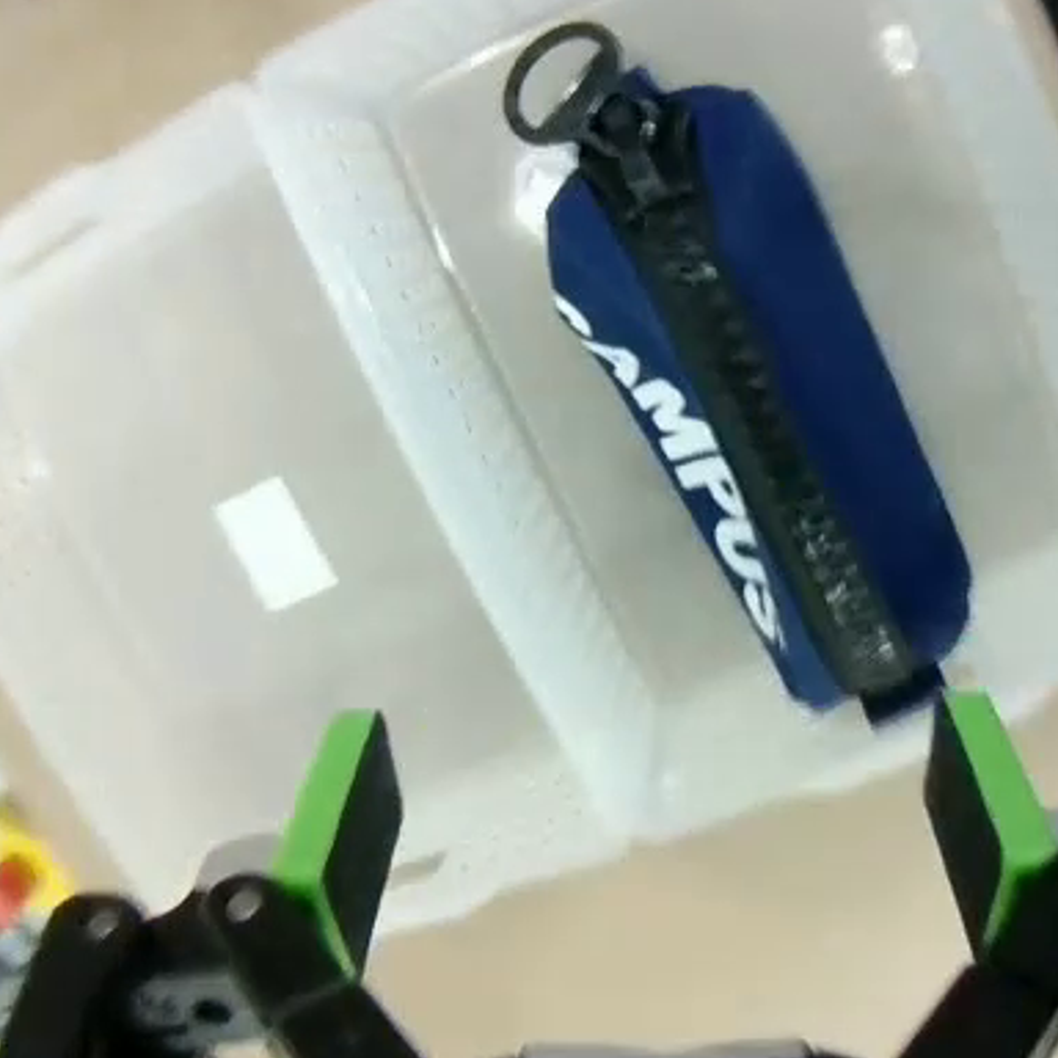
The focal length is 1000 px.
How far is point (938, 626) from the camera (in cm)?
31.3
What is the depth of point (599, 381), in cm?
36.7
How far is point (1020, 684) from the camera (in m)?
0.307
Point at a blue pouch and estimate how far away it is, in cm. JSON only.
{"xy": [698, 276], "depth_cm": 26.7}
